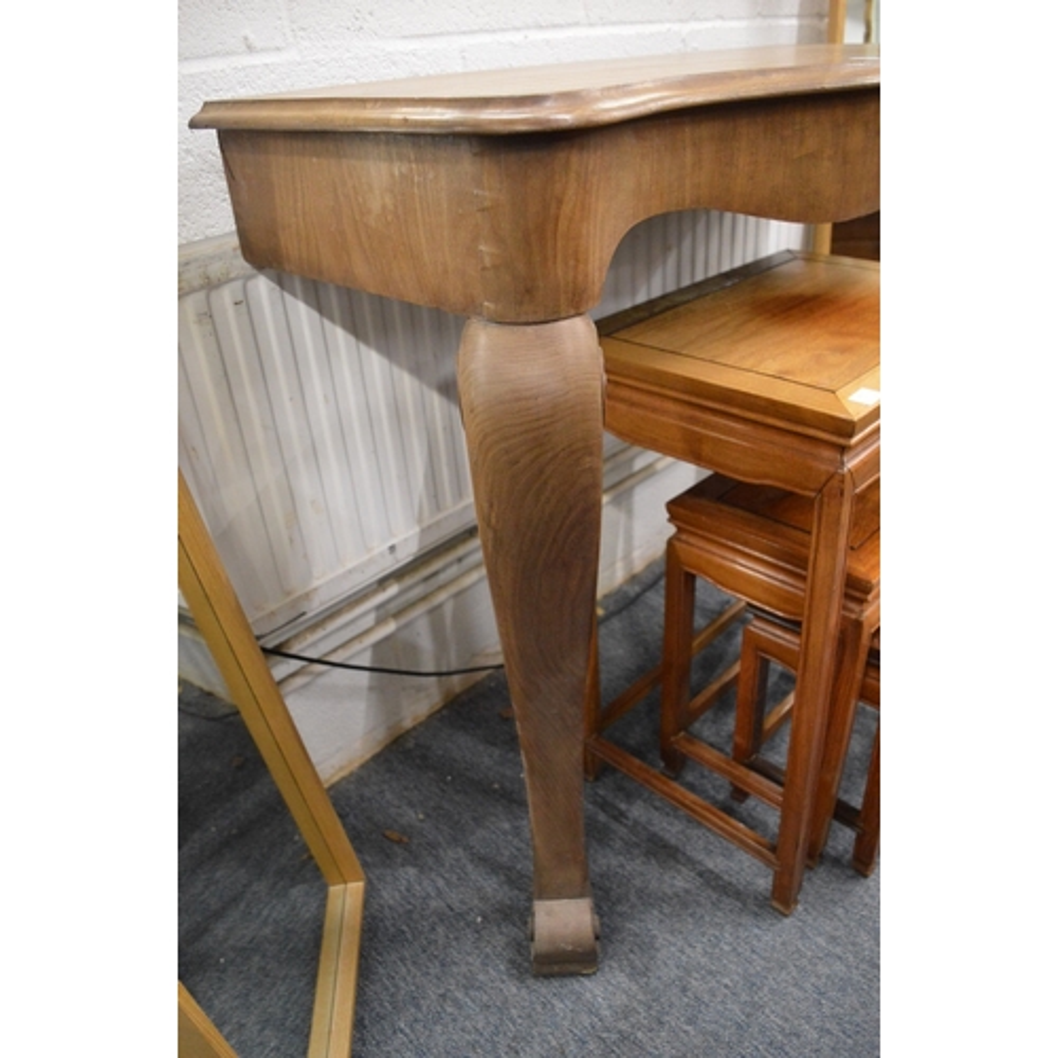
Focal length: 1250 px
which nearer the walnut console table @ (527,299) or the carved table foot @ (563,936): the walnut console table
the carved table foot @ (563,936) span across: 3.2 in
estimated depth of the console table top @ (553,89): 44.0 in
